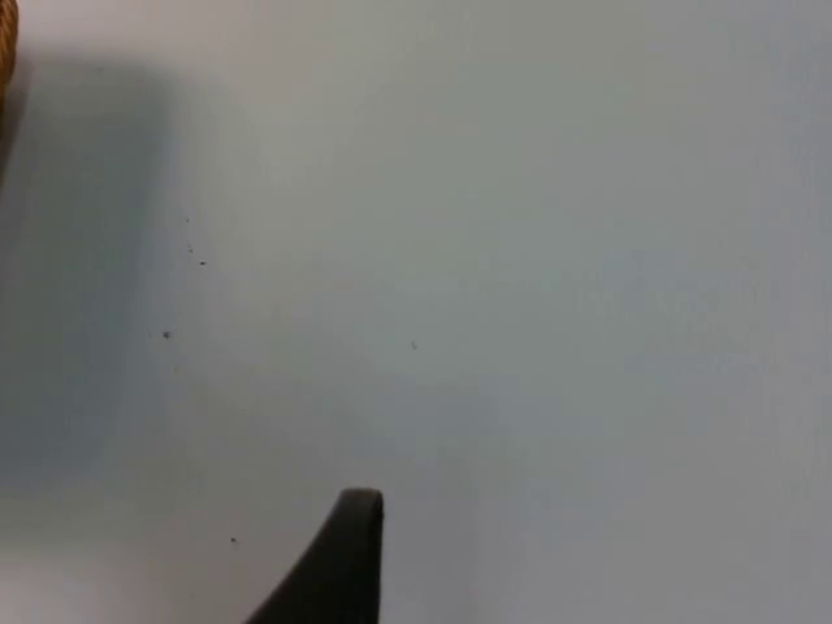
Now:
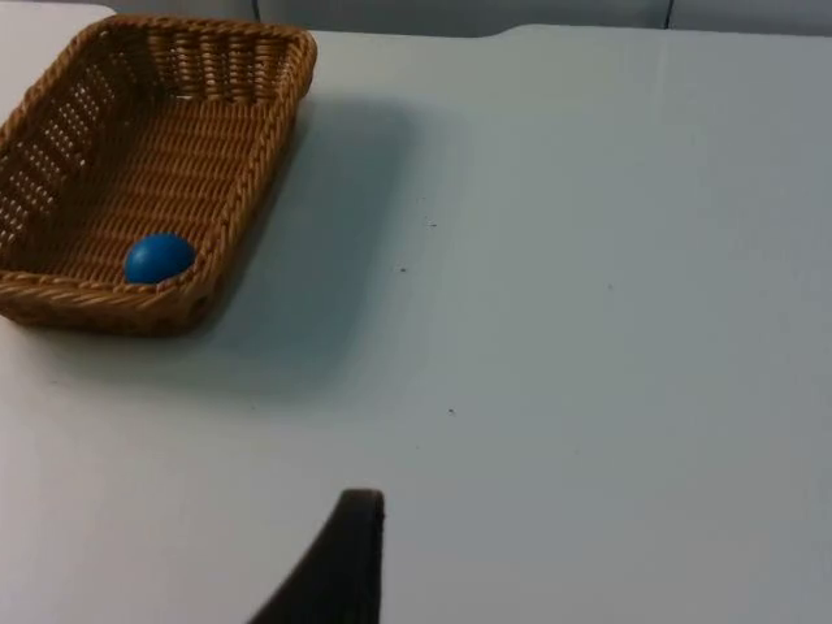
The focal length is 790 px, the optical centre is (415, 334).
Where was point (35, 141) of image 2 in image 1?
out of view
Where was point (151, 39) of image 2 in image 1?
out of view
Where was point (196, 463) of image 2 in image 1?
out of view
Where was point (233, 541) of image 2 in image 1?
out of view
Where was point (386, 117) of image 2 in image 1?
[129, 88]
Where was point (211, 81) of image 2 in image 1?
out of view
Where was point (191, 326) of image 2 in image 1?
out of view
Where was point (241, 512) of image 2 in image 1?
out of view
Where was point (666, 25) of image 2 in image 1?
out of view
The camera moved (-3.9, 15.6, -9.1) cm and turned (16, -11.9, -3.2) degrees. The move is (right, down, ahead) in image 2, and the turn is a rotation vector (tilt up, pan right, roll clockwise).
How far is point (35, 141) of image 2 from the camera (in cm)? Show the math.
Match in image 1: out of view, so can't triangulate
Depth by eye ≈ 54.2 cm
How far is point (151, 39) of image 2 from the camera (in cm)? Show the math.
Match in image 1: out of view, so can't triangulate
Depth by eye ≈ 60.6 cm
